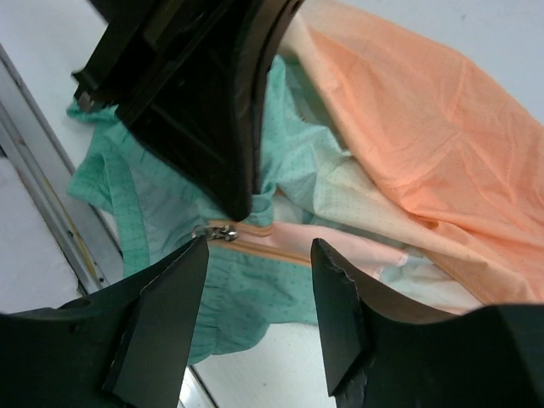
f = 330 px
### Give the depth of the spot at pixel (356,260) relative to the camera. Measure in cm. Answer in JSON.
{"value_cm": 31}

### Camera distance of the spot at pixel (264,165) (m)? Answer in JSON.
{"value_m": 0.23}

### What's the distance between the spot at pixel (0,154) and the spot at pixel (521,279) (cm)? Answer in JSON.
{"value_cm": 49}

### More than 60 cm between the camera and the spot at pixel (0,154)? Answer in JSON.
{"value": false}

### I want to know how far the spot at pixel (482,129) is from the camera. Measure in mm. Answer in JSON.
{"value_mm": 379}

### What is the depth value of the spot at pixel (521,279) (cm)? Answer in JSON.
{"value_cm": 30}

